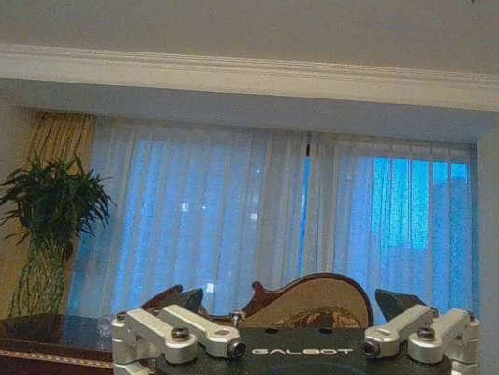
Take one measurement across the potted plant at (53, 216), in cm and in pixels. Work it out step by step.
Real size ≈ 99.3 cm
Opposite edges: (49, 161), (61, 298)
Size in the image = sqrt((61 - 49)^2 + (298 - 161)^2) = 138 px
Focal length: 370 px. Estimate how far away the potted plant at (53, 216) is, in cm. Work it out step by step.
Depth = focal length * real size / size in the image = 370 * 99.3 / 138 = 266.2 cm
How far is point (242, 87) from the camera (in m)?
2.56
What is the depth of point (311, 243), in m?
3.27
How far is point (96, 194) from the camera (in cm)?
268.1
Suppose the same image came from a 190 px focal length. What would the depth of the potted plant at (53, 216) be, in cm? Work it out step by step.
Depth = focal length * real size / size in the image = 190 * 99.3 / 138 = 136.7 cm
